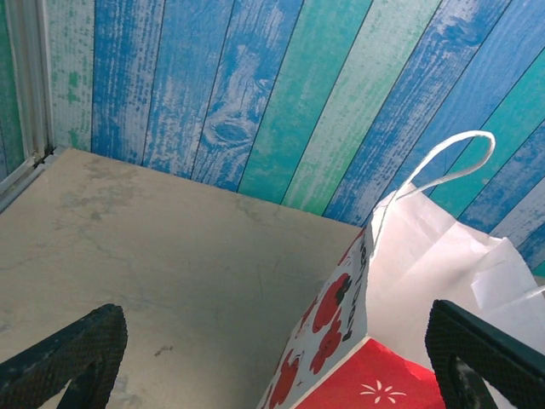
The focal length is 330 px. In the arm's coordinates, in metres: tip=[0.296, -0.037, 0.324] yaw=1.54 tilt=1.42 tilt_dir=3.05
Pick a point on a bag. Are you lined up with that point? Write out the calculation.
Bag: at (354, 353)
Spot straight below the gripper: below the picture
Gap right in the picture ≈ 0.067 m
Gap up in the picture ≈ 0.037 m
Picture right, in the arm's axes = (cos(yaw), sin(yaw)) = (cos(1.54), sin(1.54)) = (0.031, 1.000)
Picture up, in the arm's axes = (-sin(yaw), cos(yaw)) = (-1.000, 0.031)
Move = gap right × picture right + gap up × picture up = 0.067 × (0.031, 1.000) + 0.037 × (-1.000, 0.031) = (-0.035, 0.068) m
New position = tip + move = (0.296, -0.037) + (-0.035, 0.068) = (0.261, 0.031) m
Length of the move = √((-0.035)² + 0.068²) = 0.076 m
Lined up (within 0.02 m)? 0.076 ≥ 0.02, so no
